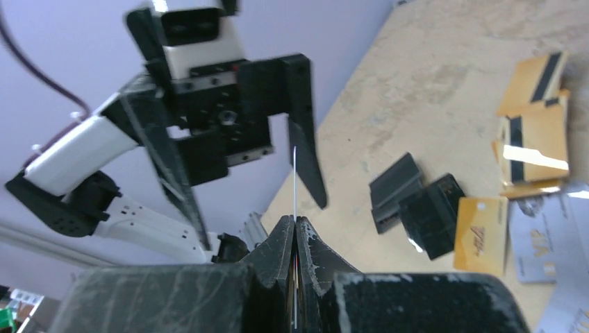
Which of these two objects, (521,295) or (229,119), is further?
(521,295)

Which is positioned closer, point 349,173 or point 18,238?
point 349,173

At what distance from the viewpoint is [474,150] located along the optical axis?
1.319 ft

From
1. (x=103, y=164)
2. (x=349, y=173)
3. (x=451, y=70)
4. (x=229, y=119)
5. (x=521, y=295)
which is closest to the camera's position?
(x=229, y=119)

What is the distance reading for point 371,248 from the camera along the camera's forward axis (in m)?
0.464

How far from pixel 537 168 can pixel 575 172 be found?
0.033m

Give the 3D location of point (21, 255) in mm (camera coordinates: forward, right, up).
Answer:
(808, -754, -231)

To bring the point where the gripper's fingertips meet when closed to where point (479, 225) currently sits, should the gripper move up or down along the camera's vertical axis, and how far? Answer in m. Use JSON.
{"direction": "down", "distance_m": 0.036}

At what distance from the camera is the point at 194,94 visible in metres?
0.239

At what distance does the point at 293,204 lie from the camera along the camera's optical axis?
2.437ft

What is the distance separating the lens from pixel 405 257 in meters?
0.408

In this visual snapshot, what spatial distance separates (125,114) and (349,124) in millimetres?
497

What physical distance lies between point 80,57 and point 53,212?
40.5cm

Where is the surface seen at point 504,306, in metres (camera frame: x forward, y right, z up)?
(0.031, 0.021, -0.014)

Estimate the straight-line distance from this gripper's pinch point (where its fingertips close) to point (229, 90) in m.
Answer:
0.146

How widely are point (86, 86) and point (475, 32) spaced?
801 millimetres

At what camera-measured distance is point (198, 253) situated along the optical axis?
538 mm

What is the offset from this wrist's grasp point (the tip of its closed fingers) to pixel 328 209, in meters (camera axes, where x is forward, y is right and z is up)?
(0.462, 0.060, -0.052)

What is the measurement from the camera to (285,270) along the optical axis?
3.07 inches

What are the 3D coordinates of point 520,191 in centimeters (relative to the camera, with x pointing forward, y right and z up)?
(31.7, 23.5, -2.3)

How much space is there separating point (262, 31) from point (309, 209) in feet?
1.553

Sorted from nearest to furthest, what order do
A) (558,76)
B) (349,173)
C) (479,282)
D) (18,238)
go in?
(479,282), (558,76), (349,173), (18,238)

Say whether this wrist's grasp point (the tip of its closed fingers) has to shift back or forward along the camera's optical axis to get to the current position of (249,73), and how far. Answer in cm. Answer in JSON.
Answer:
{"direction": "forward", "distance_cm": 9.0}

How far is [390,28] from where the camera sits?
2.583 ft

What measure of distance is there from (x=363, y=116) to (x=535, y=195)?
408mm

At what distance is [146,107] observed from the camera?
209 millimetres

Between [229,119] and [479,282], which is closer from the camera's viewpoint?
[479,282]
